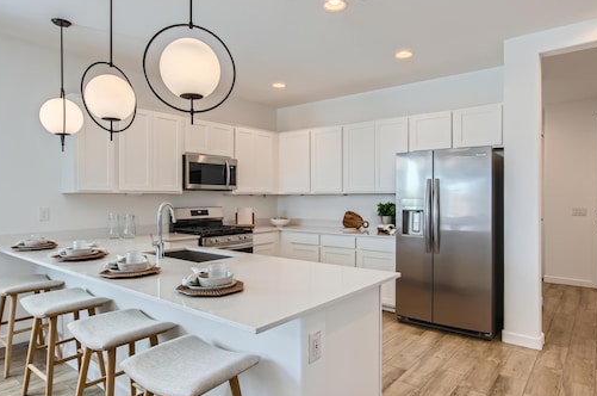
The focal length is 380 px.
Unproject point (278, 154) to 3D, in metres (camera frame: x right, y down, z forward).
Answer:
(-0.29, -0.64, 5.48)

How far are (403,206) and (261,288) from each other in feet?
8.01

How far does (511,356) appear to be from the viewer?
3.13 meters

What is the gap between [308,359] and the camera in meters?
1.64

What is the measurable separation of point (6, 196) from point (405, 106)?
14.0ft

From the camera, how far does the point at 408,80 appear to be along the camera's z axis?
449 centimetres

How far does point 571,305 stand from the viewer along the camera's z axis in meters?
4.57

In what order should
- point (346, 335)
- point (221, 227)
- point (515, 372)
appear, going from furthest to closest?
1. point (221, 227)
2. point (515, 372)
3. point (346, 335)

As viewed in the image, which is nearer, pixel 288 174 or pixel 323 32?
pixel 323 32

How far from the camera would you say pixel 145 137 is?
3920 mm

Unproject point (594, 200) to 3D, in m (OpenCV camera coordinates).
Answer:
(4.27, 0.04, 5.37)

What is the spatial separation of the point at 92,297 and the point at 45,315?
278 millimetres

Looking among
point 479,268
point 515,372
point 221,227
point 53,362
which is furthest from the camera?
point 221,227

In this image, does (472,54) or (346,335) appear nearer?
(346,335)

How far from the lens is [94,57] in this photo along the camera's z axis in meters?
3.80

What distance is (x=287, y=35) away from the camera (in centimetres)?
320

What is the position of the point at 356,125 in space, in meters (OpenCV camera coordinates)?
(0.74, -0.91, 4.71)

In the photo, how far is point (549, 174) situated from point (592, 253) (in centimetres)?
126

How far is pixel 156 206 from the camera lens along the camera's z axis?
4.44 metres

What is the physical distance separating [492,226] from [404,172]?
976 millimetres

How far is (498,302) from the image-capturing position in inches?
142

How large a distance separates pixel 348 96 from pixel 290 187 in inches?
59.7

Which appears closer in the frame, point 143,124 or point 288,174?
point 143,124
